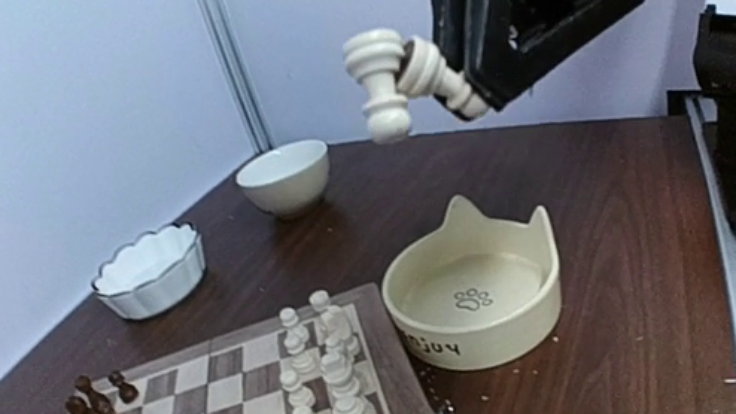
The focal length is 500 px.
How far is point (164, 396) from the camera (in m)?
0.325
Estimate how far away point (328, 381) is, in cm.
29.7
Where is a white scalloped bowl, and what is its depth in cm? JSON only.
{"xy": [173, 268], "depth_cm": 47.1}
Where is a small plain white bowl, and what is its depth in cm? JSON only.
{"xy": [285, 180], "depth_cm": 54.0}
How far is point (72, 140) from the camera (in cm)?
58.4
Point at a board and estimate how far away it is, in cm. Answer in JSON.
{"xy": [212, 389], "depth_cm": 32.4}
